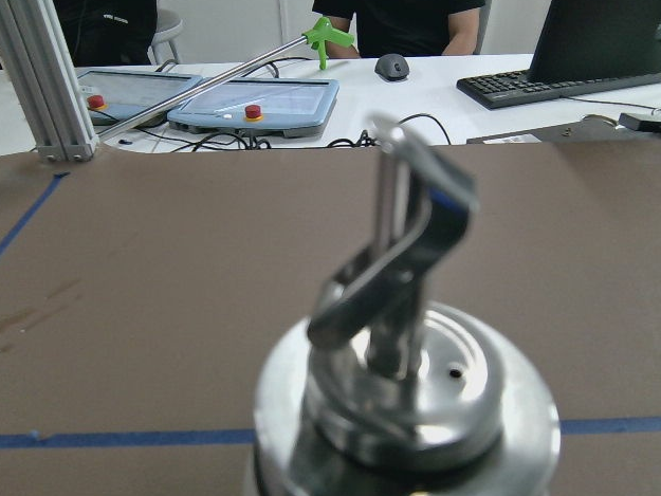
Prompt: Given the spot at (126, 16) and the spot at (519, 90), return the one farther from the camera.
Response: the spot at (126, 16)

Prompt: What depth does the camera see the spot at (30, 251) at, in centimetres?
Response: 47 centimeters

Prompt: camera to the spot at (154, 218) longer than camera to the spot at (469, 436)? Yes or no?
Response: yes

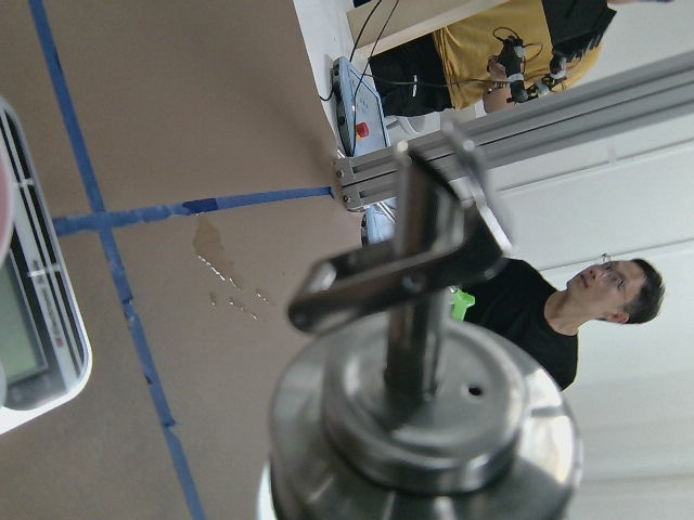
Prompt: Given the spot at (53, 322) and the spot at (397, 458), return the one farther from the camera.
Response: the spot at (53, 322)

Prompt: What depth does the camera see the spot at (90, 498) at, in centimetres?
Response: 25 centimeters

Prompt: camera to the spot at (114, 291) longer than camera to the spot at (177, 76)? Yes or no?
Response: no

